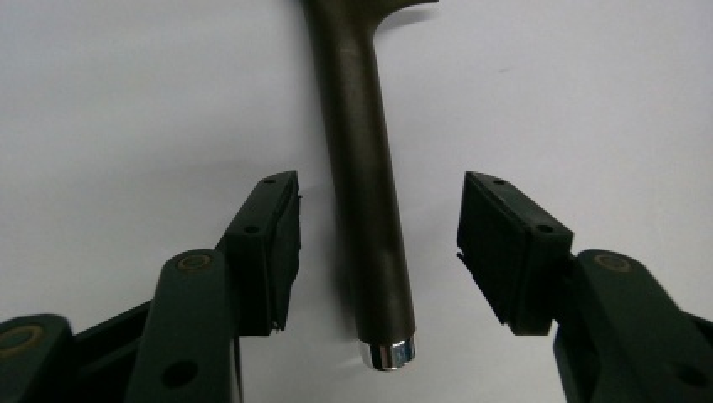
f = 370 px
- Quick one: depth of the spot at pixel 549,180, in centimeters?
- The spot at pixel 549,180 is at a depth of 15 cm.
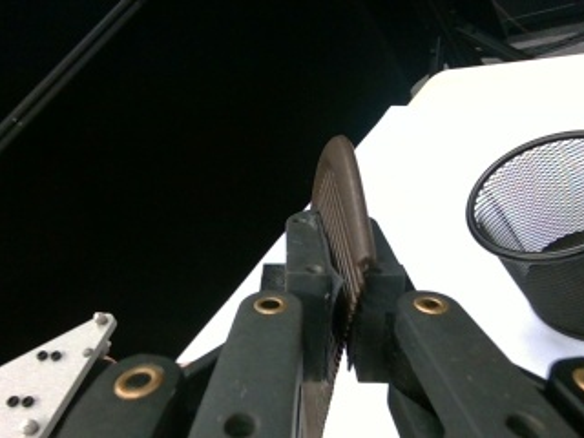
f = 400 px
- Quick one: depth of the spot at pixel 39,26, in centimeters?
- The spot at pixel 39,26 is at a depth of 93 cm.
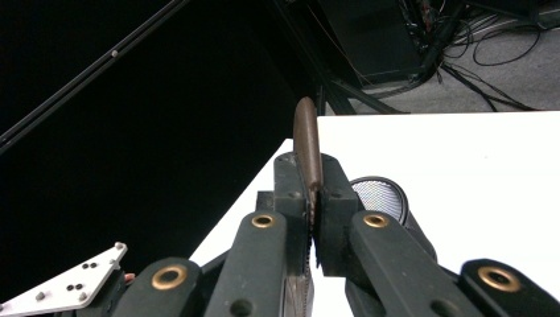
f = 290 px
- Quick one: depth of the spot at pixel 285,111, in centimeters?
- The spot at pixel 285,111 is at a depth of 158 cm.
